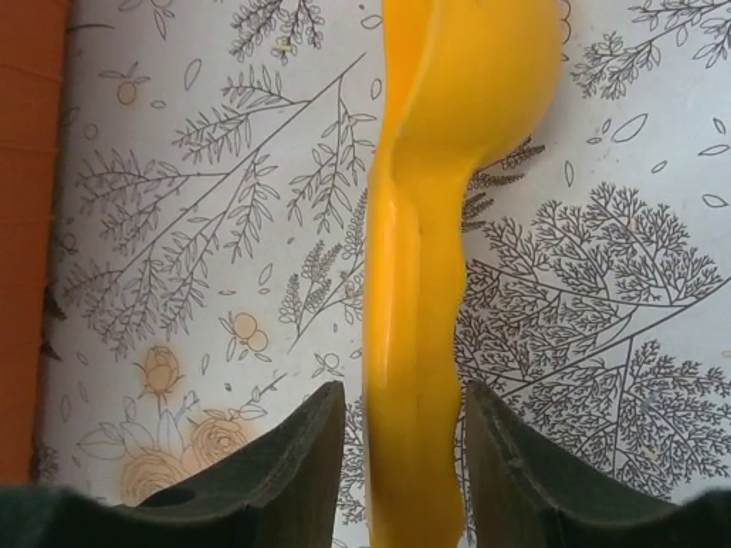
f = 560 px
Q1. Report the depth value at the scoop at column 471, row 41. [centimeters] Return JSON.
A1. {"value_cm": 11.9}

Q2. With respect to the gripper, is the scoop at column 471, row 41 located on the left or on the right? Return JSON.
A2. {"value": "right"}

